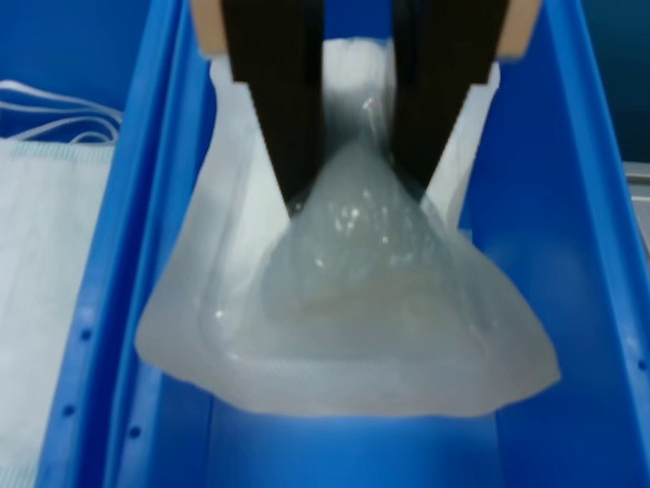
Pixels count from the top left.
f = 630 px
what is distance of the point at (541, 132) to the camera
[millimetres] Answer in JSON.
=> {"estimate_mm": 234}
In this image, is the point at (184, 109) over 100 mm away from the camera? Answer in JSON.
=> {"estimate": true}
Estimate the true distance between the point at (72, 24) and the point at (333, 439). [millimetres] Answer in JSON.
=> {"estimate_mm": 209}
Find the distance between the point at (541, 132) and the point at (545, 177). [millimetres] Answer in JSON.
=> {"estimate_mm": 18}
What depth would a depth sensor at the camera report for the point at (580, 117), in millimetres? Answer in JSON.
=> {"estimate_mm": 212}
